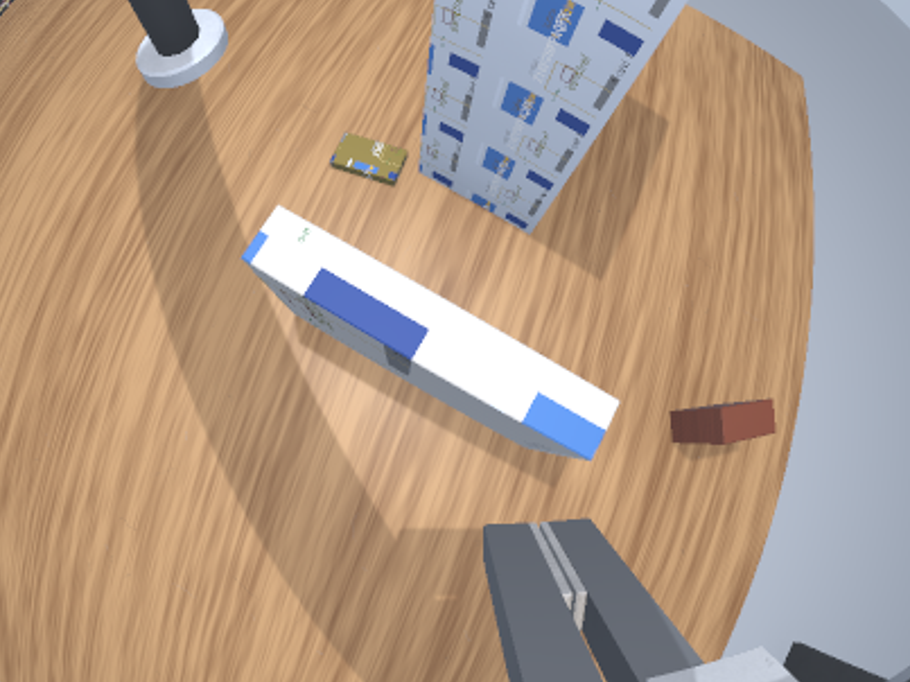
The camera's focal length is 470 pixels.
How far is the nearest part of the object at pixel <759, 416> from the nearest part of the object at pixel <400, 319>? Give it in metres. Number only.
0.099
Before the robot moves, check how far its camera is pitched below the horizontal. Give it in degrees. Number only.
79
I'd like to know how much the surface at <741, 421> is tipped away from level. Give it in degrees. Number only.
0
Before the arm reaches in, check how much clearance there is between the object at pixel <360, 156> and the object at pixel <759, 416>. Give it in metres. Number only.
0.262
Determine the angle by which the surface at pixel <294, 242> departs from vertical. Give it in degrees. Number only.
90
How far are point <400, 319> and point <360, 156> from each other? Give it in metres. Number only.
0.181
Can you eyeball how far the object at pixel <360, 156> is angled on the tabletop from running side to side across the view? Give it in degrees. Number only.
18
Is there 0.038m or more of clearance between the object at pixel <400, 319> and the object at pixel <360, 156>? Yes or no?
Yes.
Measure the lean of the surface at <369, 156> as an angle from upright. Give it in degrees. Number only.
90
